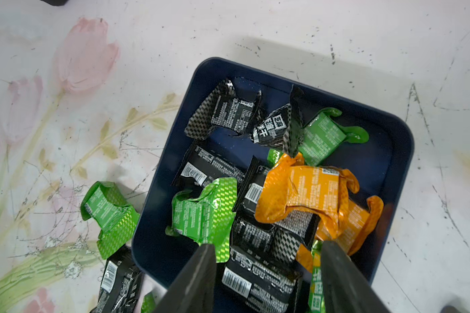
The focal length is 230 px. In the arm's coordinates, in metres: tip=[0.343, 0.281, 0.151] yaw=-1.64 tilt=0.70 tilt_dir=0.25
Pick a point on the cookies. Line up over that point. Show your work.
Cookies: at (309, 194)
Going straight down, the gripper lands at: (296, 215)
Error right in the picture ≈ 0.012 m
Error up in the picture ≈ 0.018 m
Picture right, in the arm's axes = (cos(yaw), sin(yaw)) = (cos(-1.64), sin(-1.64)) = (-0.069, -0.998)
Picture up, in the arm's axes = (-sin(yaw), cos(yaw)) = (0.998, -0.069)
Move = error right * picture right + error up * picture up = 0.012 * (-0.069, -0.998) + 0.018 * (0.998, -0.069) = (0.017, -0.013) m
New position = tip + move = (0.343, 0.281) + (0.017, -0.013) = (0.360, 0.268) m
Length of the move = sqrt(0.017^2 + (-0.013)^2) = 0.021 m
Lined up before moving (within 0.02 m)? 0.021 >= 0.02, so no
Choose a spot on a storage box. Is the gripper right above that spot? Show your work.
Storage box: at (379, 155)
Going straight down, the gripper lands at: (296, 215)
Error right in the picture ≈ 0.073 m
Error up in the picture ≈ 0.049 m
Picture right, in the arm's axes = (cos(yaw), sin(yaw)) = (cos(-1.64), sin(-1.64)) = (-0.069, -0.998)
Picture up, in the arm's axes = (-sin(yaw), cos(yaw)) = (0.998, -0.069)
Move = error right * picture right + error up * picture up = 0.073 * (-0.069, -0.998) + 0.049 * (0.998, -0.069) = (0.044, -0.076) m
New position = tip + move = (0.343, 0.281) + (0.044, -0.076) = (0.387, 0.205) m
Length of the move = sqrt(0.044^2 + (-0.076)^2) = 0.088 m
Lined up (within 0.02 m)? 0.088 >= 0.02, so no
